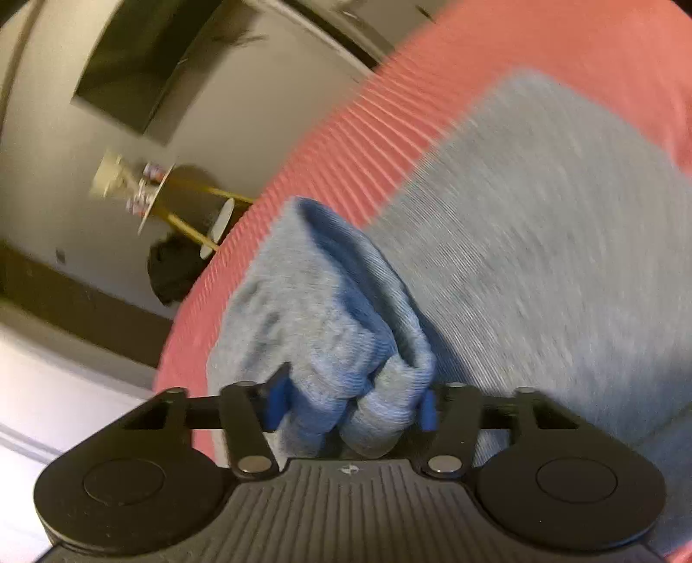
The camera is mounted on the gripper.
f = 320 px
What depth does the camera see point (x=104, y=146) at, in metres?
Point (x=104, y=146) lies at roughly 1.359 m from the camera.
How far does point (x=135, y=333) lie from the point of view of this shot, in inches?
Along the camera's viewing axis, point (x=135, y=333) is 84.8 in out.
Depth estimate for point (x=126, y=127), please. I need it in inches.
The z-distance from the camera to point (x=126, y=127) is 50.6 in.
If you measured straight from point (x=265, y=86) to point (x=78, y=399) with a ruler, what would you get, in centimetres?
The actual distance between point (x=265, y=86) and point (x=78, y=399) is close to 174.9 cm.
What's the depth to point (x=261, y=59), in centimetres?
Point (x=261, y=59) sits 128.6 cm from the camera.
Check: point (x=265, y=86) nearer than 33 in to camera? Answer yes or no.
No.
